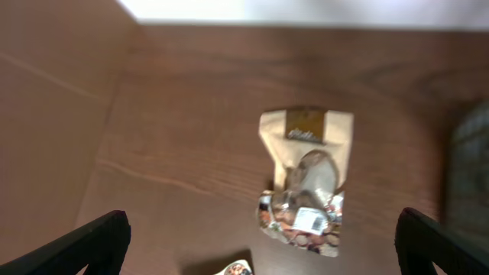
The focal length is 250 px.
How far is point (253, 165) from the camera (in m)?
0.453
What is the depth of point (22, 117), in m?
0.417
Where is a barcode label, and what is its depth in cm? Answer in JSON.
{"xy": [309, 222], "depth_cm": 37.2}
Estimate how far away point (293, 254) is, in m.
0.402
